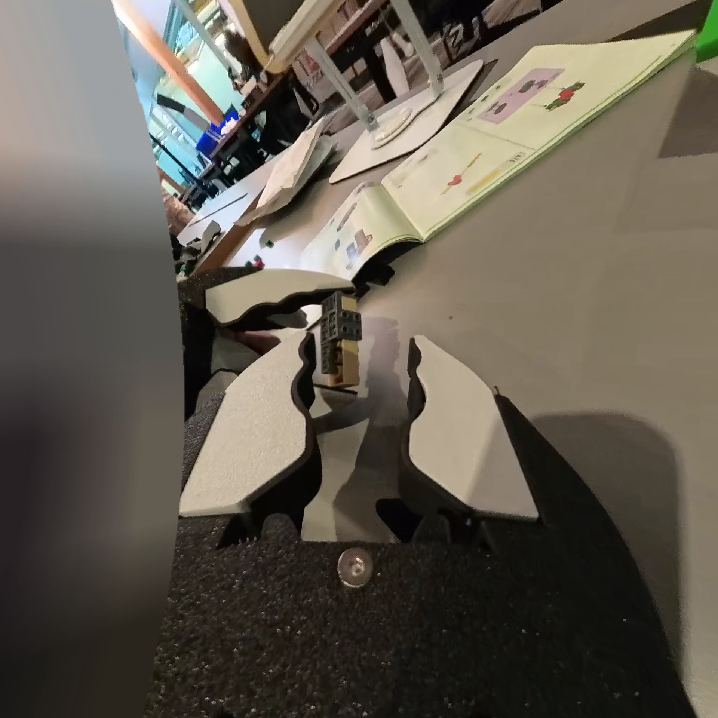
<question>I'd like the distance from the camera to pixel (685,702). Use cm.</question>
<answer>4.0 cm</answer>
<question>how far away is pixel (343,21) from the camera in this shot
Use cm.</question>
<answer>214.4 cm</answer>
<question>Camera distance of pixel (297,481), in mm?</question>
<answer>69 mm</answer>
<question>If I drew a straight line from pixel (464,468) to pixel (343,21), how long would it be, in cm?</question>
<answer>319.5 cm</answer>
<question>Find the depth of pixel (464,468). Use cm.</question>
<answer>7.0 cm</answer>
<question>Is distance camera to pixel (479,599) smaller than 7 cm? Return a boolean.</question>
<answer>true</answer>
